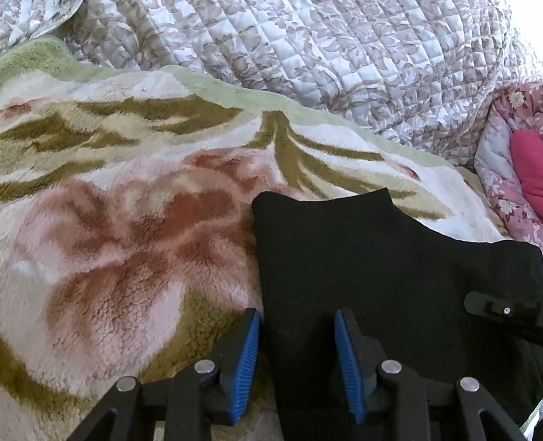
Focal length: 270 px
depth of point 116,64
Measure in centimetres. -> about 31.0 cm
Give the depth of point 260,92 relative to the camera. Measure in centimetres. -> about 33.9 cm
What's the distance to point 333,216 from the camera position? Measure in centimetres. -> about 17.4 cm
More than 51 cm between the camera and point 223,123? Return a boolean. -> false
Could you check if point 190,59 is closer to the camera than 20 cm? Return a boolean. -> false
